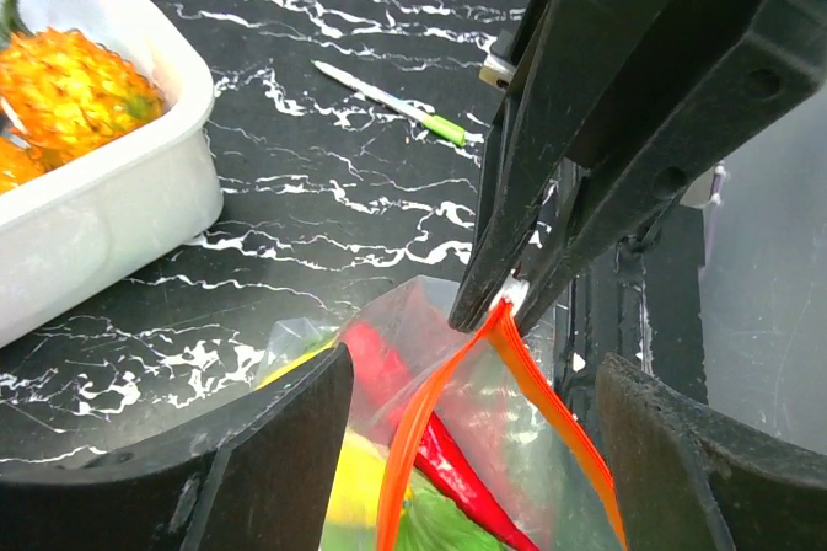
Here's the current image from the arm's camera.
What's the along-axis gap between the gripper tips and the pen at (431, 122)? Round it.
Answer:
Something like 37 centimeters.
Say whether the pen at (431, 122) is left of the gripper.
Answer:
Yep.
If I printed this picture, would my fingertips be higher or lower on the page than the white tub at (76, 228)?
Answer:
The fingertips are lower in the picture.
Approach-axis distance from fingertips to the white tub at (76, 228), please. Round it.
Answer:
About 16 centimeters.
